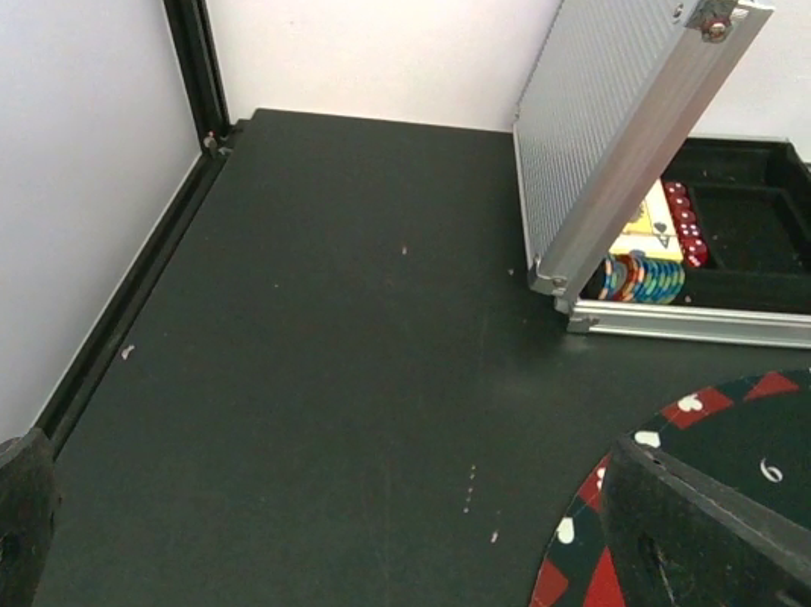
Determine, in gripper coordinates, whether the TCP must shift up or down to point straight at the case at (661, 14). up
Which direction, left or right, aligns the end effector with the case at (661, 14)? right
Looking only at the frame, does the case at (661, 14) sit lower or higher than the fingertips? higher
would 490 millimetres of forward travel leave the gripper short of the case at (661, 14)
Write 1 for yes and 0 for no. 0
